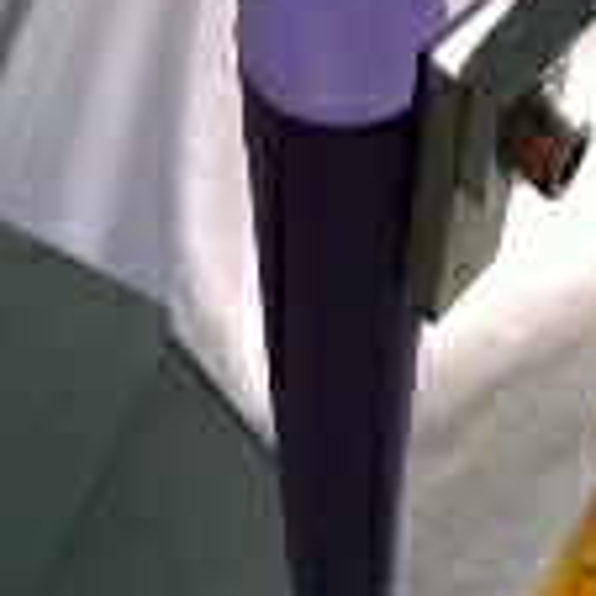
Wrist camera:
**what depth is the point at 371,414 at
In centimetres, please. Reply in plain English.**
The range from the camera to the point at 371,414 is 15.7 centimetres.

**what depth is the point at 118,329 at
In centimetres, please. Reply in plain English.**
The range from the camera to the point at 118,329 is 58.4 centimetres.

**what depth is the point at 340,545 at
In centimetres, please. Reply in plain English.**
The range from the camera to the point at 340,545 is 18.9 centimetres.

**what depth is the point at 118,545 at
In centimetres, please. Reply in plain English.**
The range from the camera to the point at 118,545 is 51.9 centimetres.

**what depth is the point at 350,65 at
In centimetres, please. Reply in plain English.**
The range from the camera to the point at 350,65 is 11.8 centimetres.

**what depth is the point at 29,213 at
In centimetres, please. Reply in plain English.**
The range from the camera to the point at 29,213 is 85.9 centimetres.

